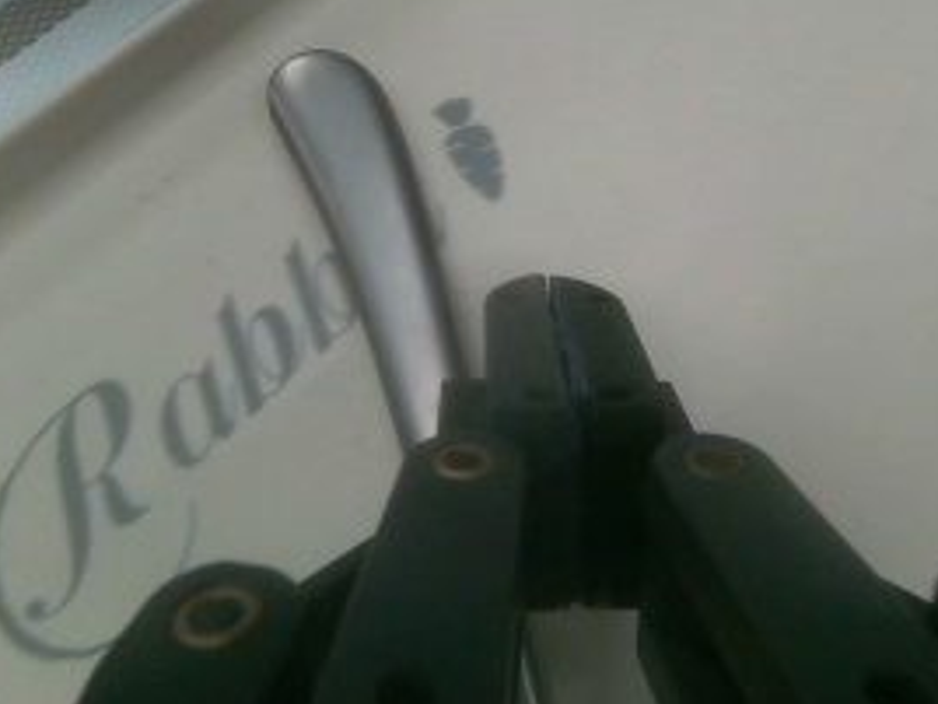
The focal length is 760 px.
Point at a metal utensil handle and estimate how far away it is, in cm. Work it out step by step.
Location: (369, 208)
Edge pixels: (341, 255), (426, 222)
Size in pixels = sqrt((426 - 341)^2 + (255 - 222)^2) = 91 px
Real size ≈ 1.4 cm
Distance from the camera = focal length * real size / size in pixels = 760 * 1.4 / 91 = 11.7 cm
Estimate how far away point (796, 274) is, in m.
0.121
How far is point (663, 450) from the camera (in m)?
0.073
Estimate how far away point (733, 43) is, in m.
0.135
